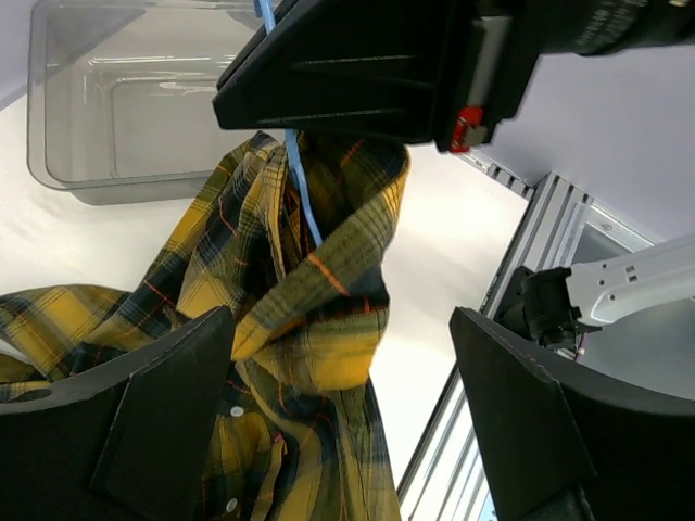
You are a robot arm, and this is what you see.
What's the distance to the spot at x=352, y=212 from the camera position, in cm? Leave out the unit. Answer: 21.4
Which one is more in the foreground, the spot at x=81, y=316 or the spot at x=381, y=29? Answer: spot at x=381, y=29
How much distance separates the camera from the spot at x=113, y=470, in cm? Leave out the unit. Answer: 7.5
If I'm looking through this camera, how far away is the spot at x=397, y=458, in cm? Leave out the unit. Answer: 50.6
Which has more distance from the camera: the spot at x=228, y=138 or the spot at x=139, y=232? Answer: spot at x=228, y=138
